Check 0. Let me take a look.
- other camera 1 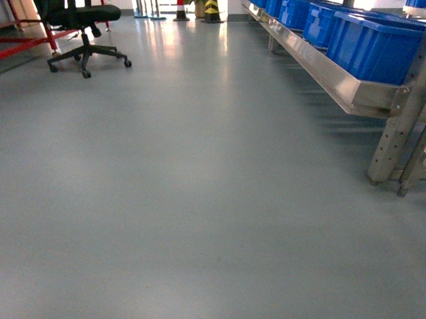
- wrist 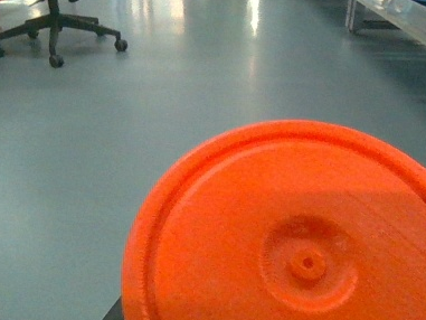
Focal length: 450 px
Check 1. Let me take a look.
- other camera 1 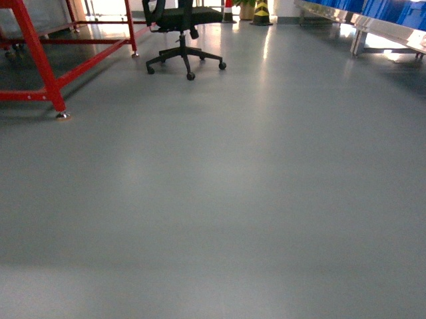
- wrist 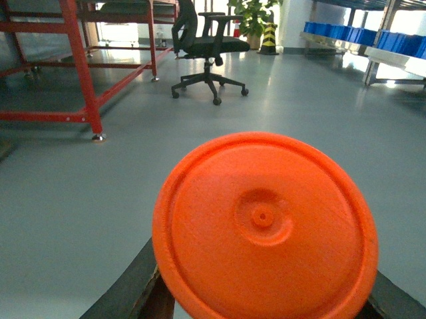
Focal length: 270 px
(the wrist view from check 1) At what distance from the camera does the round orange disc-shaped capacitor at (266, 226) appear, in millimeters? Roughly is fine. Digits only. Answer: 63
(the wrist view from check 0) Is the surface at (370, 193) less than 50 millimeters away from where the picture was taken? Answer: No.
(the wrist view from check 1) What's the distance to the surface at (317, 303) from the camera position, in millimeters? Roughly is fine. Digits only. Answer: 61
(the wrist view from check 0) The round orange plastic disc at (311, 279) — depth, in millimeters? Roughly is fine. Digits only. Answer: 63
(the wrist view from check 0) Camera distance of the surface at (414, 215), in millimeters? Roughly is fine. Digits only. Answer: 62
